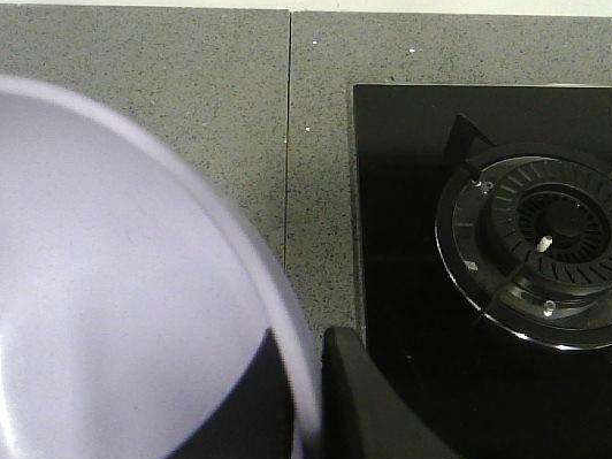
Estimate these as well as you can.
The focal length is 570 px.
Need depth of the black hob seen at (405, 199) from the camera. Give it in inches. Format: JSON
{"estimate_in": 18.5}
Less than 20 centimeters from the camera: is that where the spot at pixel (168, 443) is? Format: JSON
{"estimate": true}
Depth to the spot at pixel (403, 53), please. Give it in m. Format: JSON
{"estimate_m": 0.566}
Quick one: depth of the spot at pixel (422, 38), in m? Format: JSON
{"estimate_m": 0.577}
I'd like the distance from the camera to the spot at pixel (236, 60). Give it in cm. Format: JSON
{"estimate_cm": 55.6}
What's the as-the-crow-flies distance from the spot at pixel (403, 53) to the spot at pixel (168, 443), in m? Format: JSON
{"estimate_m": 0.495}
